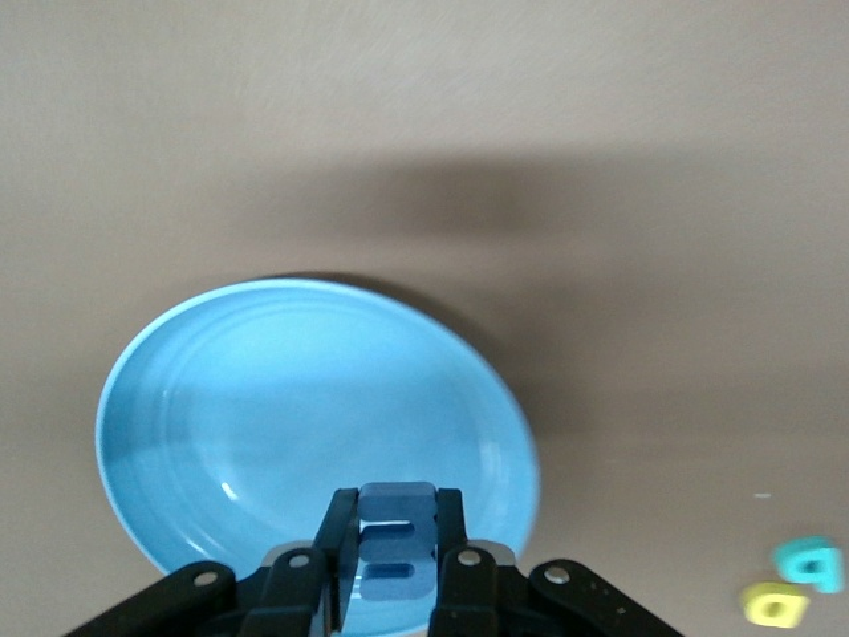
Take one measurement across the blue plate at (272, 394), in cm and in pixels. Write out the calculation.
Real size ≈ 18.3 cm
Edge pixels: (96, 442), (516, 405)
Size in the image = √((516 - 96)² + (442 - 405)²) = 422 px
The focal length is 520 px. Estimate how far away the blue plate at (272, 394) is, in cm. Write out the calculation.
Distance from the camera = focal length × real size / size in the image = 520 × 18.3 / 422 = 22.5 cm
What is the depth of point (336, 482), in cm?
24.7
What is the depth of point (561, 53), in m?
0.18
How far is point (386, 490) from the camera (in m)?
0.15
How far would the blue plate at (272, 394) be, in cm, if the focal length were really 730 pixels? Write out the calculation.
Distance from the camera = focal length × real size / size in the image = 730 × 18.3 / 422 = 31.7 cm
